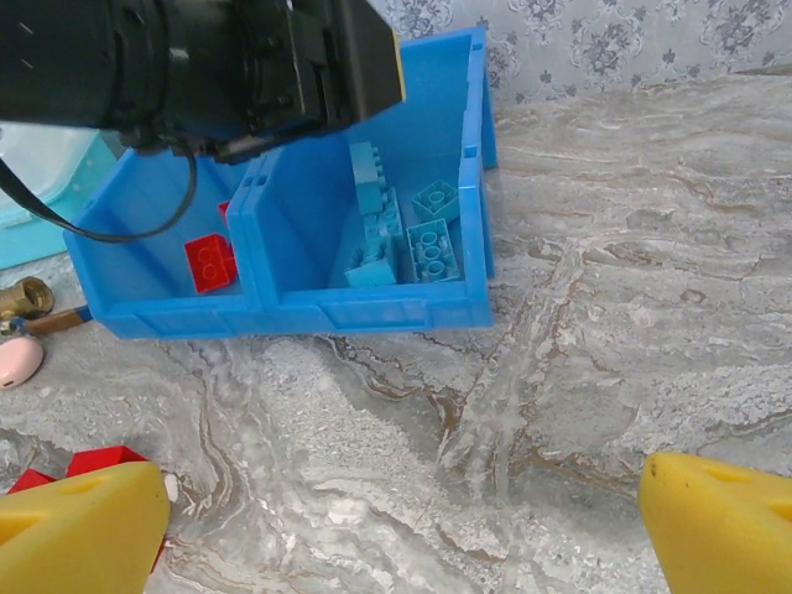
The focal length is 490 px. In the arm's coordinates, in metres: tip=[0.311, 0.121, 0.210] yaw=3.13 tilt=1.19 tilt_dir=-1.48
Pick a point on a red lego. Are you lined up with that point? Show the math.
Red lego: at (209, 262)
Spot straight below the gripper: below the image
Error right in the image: about -0.214 m
Error up in the image: about 0.278 m
Image right, in the arm's axes = (cos(yaw), sin(yaw)) = (cos(3.13), sin(3.13)) = (-1.000, 0.012)
Image up, in the arm's axes = (-sin(yaw), cos(yaw)) = (-0.012, -1.000)
Move = error right * image right + error up * image up = -0.214 * (-1.000, 0.012) + 0.278 * (-0.012, -1.000) = (0.211, -0.281) m
Goal = tip + move = (0.311, 0.121) + (0.211, -0.281) = (0.522, -0.160) m
Distance to move = sqrt(0.211^2 + (-0.281)^2) = 0.351 m
Lined up (within 0.02 m)? 0.351 >= 0.02, so no
